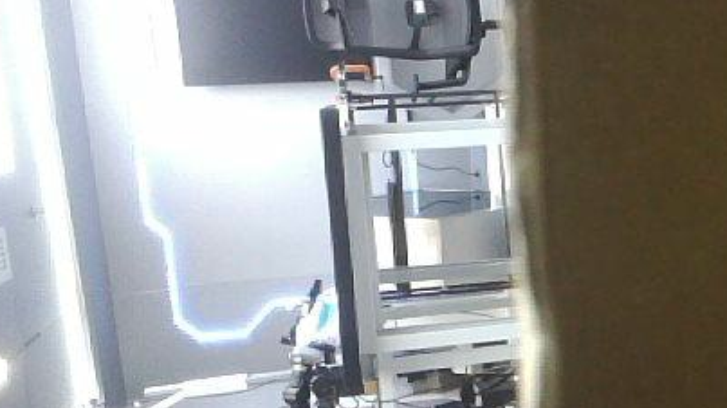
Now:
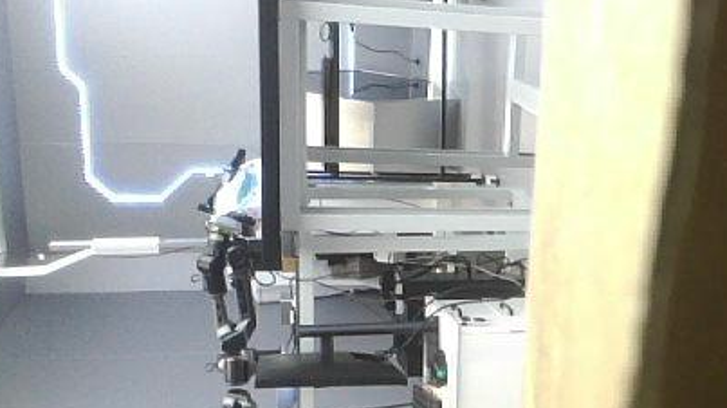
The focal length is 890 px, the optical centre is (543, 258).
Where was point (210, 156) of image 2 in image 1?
[289, 288]
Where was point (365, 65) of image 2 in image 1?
[427, 184]
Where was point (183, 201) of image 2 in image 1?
[266, 335]
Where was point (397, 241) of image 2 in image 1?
[473, 352]
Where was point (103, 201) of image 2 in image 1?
[192, 343]
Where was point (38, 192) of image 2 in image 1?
[131, 341]
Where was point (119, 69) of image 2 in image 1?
[200, 216]
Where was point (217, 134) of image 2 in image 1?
[294, 266]
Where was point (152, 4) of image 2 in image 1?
[226, 152]
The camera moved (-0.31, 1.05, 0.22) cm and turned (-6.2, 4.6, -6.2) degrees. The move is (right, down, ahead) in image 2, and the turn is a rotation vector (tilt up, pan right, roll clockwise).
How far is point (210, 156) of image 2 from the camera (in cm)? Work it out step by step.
Match in image 1: (289, 288)
Lens distortion: small
With the camera's turn undone = (289, 288) rotated by (6.2, -4.6, 6.2) degrees = (212, 159)
Shift in y = 159 - 156 = 3 px, too small to triangulate
Depth by eye ~ 368.4 cm
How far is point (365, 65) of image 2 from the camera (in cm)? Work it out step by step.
Match in image 1: (427, 184)
Lens distortion: small
With the camera's turn undone = (427, 184) rotated by (6.2, -4.6, 6.2) degrees = (365, 68)
Shift in y = 68 - 65 = 3 px, too small to triangulate
Depth by eye ~ 343.5 cm
